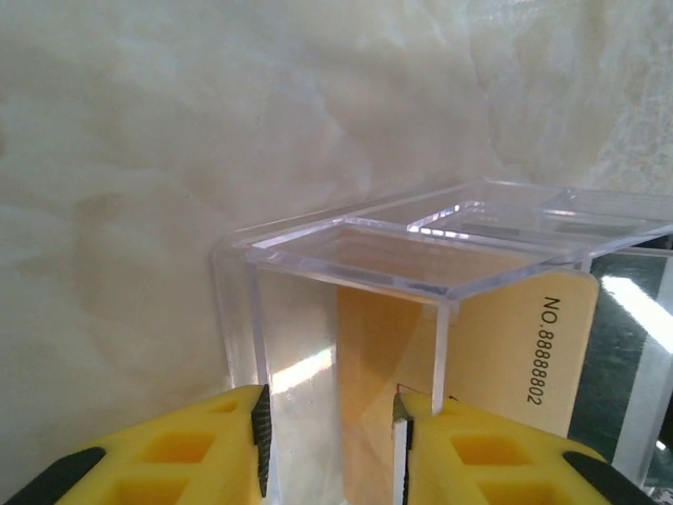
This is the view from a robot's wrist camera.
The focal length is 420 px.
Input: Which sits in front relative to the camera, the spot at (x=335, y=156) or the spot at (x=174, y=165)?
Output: The spot at (x=174, y=165)
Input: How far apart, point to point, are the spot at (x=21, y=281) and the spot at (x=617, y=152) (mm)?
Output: Around 295 mm
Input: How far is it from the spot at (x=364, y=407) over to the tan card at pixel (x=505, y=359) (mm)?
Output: Around 43 mm
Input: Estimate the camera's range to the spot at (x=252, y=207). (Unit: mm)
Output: Around 91 mm
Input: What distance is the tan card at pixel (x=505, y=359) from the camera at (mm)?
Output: Around 91 mm
